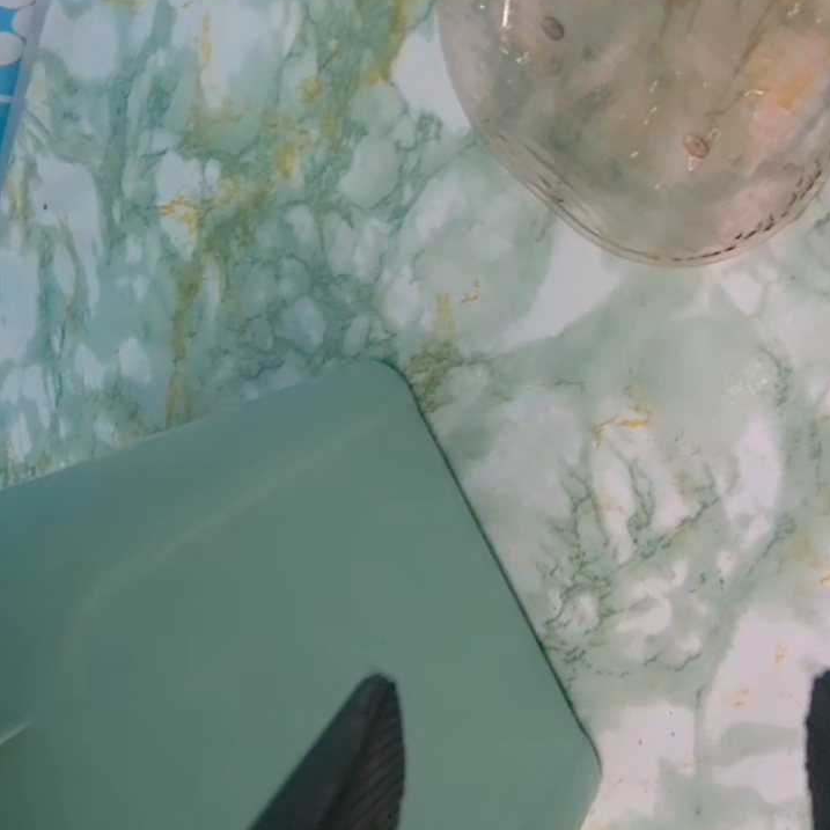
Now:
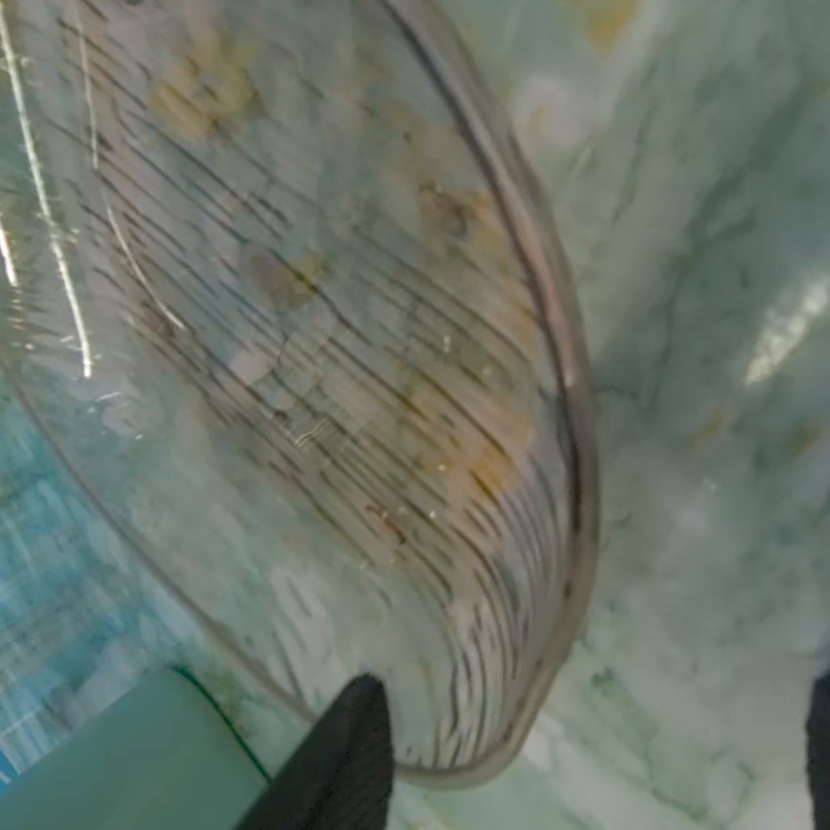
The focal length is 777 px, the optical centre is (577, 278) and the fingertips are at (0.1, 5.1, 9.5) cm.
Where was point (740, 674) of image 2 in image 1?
out of view
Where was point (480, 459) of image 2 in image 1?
[790, 83]
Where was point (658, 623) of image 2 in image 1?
out of view
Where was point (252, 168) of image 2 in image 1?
out of view
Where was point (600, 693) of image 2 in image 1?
[817, 233]
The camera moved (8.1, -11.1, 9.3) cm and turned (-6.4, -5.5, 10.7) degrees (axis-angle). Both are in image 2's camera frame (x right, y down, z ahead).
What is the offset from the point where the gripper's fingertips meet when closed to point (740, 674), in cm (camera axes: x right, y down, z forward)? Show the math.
Match in image 1: out of view, so can't triangulate
Estimated depth ≈ 9.8 cm
Right of the camera ≈ 2.0 cm
Down from the camera ≈ 4.7 cm
From the fingertips = (right, down, depth) - fingertips = (2.0, 4.7, 9.8) - (0.1, 5.1, 9.5) = (1.9, -0.4, 0.3) cm
Between the fingers? yes
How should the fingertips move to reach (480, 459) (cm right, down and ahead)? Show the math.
Match in image 1: (790, 83)
Lens distortion: small
Without the rotation = (790, 83) rotated by (6.4, 5.5, -10.7) degrees = (831, -66)
Shift in y = -66 - 459 = -525 px
Pixels from centre = -66 - 278 = -344 px
Depth = (focal length * move down - pixels from centre * move ahead) / shift = (777 * (-11.1) - (-344) * 9.3) / (-525) = (-8624.7 - (-3199.2)) / (-525) = -5425.5 / (-525) = 10.3 cm
Right of the camera ≈ -1.3 cm
Down from the camera ≈ 2.2 cm
From the fingertips = (right, down, depth) - fingertips = (-1.3, 2.2, 10.3) - (0.1, 5.1, 9.5) = (-1.4, -2.9, 0.8) cm
Between the fingers? no
